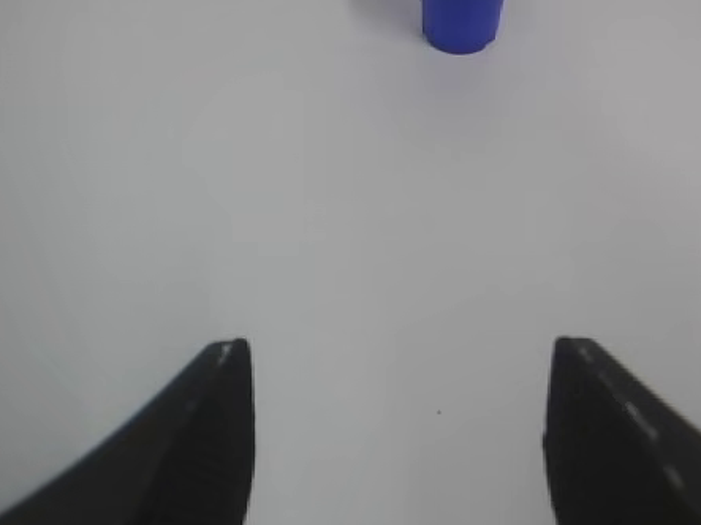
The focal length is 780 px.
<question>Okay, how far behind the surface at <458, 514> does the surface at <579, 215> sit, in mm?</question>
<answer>78 mm</answer>
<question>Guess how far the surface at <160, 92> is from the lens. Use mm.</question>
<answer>467 mm</answer>
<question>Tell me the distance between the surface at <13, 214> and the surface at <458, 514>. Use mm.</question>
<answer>272 mm</answer>
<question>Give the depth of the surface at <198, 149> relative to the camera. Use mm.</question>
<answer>441 mm</answer>
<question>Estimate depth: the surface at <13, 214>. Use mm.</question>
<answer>421 mm</answer>
